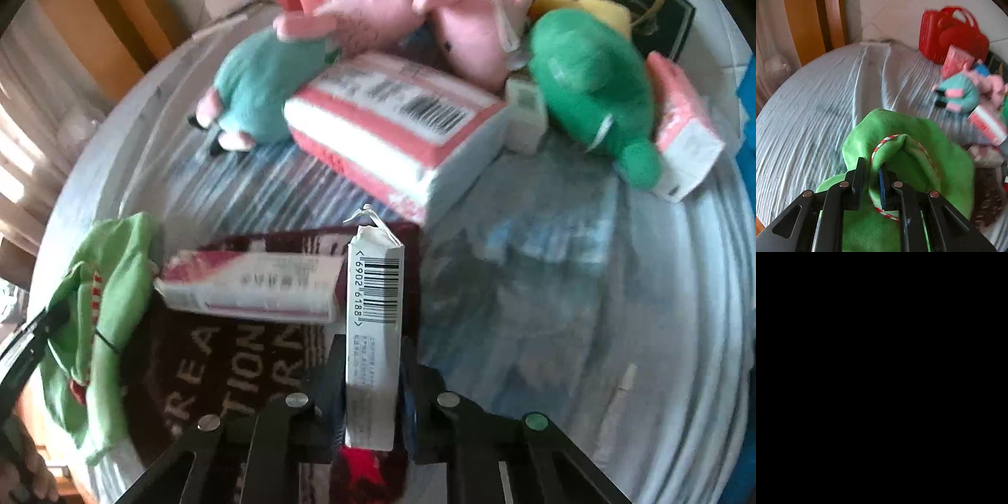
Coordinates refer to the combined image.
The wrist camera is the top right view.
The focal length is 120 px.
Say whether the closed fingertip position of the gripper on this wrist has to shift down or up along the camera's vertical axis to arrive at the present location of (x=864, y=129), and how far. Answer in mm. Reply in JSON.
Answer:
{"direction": "up", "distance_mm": 36}

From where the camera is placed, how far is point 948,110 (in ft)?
0.818

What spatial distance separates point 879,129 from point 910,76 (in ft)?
0.834

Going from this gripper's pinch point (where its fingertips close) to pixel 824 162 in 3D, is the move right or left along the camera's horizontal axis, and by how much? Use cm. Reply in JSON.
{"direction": "left", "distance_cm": 7.9}

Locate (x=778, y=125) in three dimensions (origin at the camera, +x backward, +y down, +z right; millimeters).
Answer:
(-207, -5, -246)

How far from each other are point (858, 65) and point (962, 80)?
0.302 metres

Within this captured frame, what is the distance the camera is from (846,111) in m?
0.233

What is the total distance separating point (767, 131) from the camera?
195 mm

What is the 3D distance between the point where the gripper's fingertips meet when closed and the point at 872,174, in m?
0.028

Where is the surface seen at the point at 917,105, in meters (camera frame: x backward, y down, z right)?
(-0.250, -0.045, 0.078)

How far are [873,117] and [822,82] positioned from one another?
0.248 meters

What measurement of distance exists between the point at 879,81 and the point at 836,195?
0.279 m

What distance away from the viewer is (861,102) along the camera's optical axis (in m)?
0.243

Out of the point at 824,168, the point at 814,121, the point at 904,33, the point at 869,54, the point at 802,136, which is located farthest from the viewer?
the point at 904,33

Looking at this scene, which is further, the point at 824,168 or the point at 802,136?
the point at 802,136

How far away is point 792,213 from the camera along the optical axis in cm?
4.1

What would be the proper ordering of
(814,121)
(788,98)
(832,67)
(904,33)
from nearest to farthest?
1. (814,121)
2. (788,98)
3. (832,67)
4. (904,33)

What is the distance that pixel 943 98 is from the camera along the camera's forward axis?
0.236m

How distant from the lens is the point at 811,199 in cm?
5.5

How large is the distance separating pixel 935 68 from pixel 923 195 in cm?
44.3

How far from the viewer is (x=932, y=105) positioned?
0.833ft

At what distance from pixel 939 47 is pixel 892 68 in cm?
20.7

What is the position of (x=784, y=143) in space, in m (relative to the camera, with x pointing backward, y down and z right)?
(-0.182, 0.034, -0.199)

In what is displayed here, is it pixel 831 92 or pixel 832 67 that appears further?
pixel 832 67

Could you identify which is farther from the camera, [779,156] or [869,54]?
[869,54]

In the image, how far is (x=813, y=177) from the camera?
0.154m

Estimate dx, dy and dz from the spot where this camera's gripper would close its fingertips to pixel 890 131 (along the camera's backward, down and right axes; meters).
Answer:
(-0.007, -0.034, 0.023)
